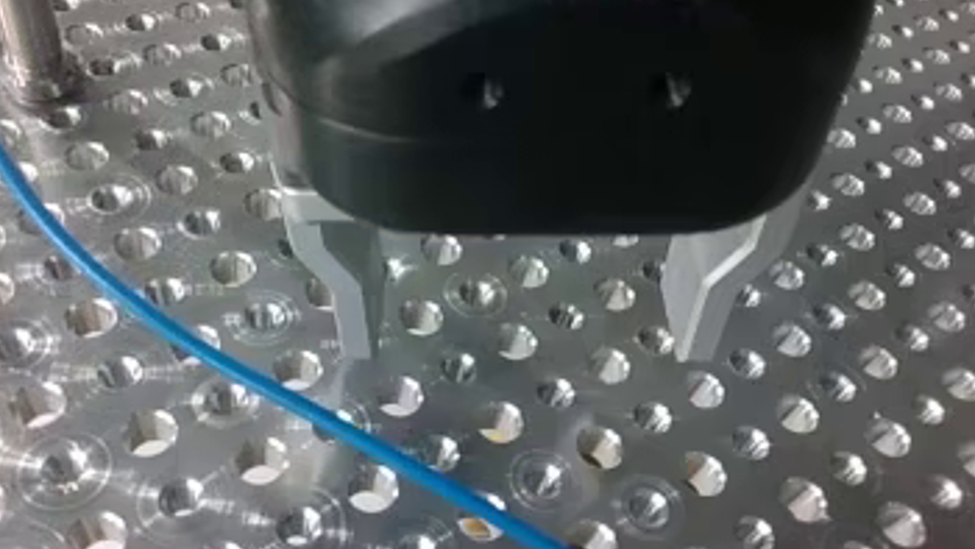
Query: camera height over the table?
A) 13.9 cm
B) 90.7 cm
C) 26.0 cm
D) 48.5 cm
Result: A
